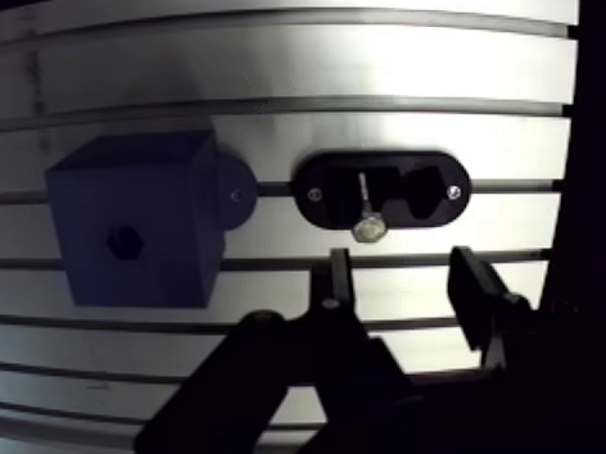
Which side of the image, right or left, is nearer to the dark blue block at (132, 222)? left
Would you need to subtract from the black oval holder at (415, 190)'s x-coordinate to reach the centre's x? yes
